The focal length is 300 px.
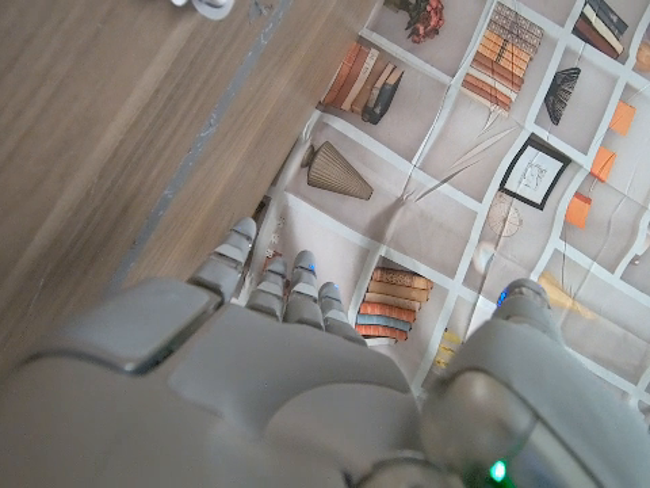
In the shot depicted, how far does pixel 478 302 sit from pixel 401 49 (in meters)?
0.447

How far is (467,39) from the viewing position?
559 mm

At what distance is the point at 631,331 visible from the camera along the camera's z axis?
56.2cm

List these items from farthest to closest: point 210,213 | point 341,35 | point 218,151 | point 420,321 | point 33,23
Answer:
point 420,321 → point 341,35 → point 210,213 → point 218,151 → point 33,23

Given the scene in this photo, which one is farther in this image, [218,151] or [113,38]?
[218,151]

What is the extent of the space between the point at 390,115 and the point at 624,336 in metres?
0.608

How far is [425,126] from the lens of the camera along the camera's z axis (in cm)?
54.4

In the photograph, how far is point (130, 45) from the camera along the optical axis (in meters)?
0.151

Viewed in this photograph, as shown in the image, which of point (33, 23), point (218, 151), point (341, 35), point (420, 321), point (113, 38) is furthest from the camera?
point (420, 321)

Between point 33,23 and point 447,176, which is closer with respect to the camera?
point 33,23

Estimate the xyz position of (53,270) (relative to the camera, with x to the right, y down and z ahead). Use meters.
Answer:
(-0.152, 0.014, 0.176)

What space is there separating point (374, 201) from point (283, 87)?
0.257m

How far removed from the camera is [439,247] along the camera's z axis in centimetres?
53.2

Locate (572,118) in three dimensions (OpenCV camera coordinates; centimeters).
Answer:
(47.5, -22.2, 56.3)

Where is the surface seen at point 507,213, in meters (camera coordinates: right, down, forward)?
(0.343, -0.053, 0.552)

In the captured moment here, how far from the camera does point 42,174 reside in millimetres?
143

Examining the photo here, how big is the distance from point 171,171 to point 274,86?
152mm

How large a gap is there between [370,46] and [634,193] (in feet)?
1.884

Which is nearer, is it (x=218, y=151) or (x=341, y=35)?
(x=218, y=151)

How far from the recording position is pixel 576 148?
1.839 feet

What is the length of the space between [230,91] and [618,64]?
749 millimetres

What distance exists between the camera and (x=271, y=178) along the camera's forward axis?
0.499 metres

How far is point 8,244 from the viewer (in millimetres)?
144
